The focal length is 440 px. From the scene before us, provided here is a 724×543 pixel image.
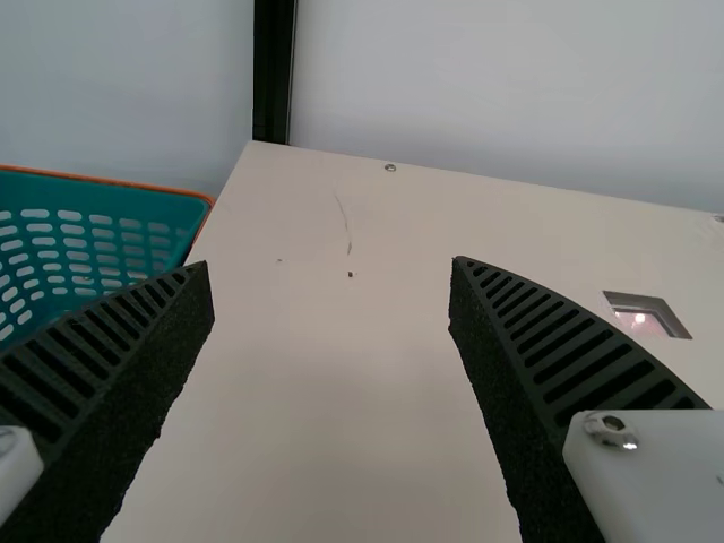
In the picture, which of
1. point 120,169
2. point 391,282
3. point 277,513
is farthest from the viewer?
point 120,169

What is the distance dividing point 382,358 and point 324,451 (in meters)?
0.08

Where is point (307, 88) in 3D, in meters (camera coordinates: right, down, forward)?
(-0.066, -0.209, 0.525)

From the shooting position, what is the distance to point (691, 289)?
1.388ft

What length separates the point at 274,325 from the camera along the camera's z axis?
12.01 inches

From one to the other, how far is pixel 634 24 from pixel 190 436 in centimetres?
57.9

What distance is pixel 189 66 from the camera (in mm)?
517

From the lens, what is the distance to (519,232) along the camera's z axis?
453 millimetres

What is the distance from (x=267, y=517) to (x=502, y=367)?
0.17m

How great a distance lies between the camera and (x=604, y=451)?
0.213ft

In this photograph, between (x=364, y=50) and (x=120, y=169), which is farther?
(x=120, y=169)

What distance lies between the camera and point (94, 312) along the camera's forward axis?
0.10 meters

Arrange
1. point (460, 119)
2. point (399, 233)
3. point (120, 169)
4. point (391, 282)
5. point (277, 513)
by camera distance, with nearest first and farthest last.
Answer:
1. point (277, 513)
2. point (391, 282)
3. point (399, 233)
4. point (460, 119)
5. point (120, 169)

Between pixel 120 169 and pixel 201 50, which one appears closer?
pixel 201 50

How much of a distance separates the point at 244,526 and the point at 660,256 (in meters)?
0.47

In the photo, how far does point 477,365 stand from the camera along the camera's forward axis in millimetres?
113

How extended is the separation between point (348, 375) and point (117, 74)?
0.48 meters

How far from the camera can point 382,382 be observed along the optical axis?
283 millimetres

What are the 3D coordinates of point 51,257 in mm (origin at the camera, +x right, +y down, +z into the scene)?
(-375, -9, 528)

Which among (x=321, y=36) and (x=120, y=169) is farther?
(x=120, y=169)

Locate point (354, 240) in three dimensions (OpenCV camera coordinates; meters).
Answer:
(-0.007, -0.022, 0.397)

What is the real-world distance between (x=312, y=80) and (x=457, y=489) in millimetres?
453

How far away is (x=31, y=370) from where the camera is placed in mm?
81
